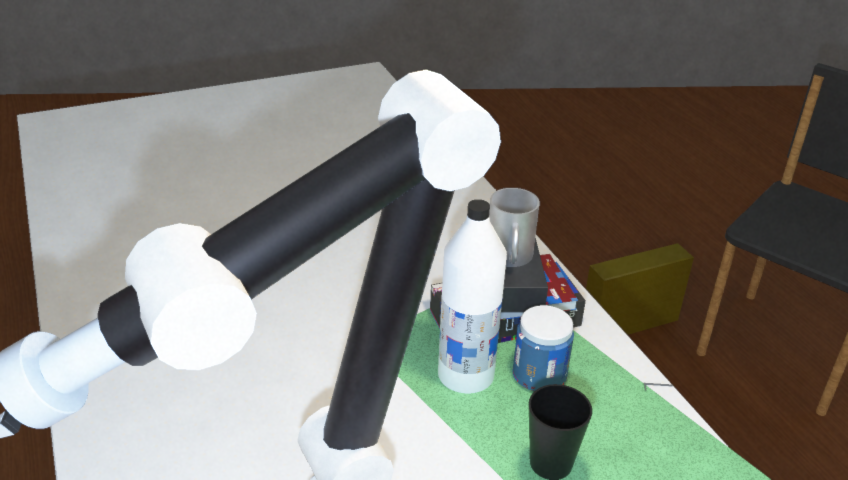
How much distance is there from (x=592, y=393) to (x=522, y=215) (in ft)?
0.956

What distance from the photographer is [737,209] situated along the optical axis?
3.463 m

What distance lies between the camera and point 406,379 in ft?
4.437

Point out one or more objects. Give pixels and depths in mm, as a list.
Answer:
- bottle (471, 303): 1230 mm
- mug (515, 224): 1328 mm

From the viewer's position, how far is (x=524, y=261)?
138.6 centimetres

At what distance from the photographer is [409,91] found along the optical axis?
868 millimetres

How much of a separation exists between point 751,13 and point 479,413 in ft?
11.462

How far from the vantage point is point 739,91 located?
434.4cm

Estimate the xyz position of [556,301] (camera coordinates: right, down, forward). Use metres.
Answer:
(0.211, 0.098, 1.398)

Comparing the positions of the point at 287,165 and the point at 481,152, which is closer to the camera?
the point at 481,152

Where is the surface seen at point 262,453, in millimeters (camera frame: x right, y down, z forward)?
(-225, 298, 1226)

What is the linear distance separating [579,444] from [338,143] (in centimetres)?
100.2

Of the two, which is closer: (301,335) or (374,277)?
(374,277)

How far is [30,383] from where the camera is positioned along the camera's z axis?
0.752 meters

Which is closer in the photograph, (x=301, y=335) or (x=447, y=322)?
(x=447, y=322)

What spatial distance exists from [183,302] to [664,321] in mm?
2387

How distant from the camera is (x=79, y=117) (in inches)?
79.33

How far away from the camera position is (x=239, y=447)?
1234mm
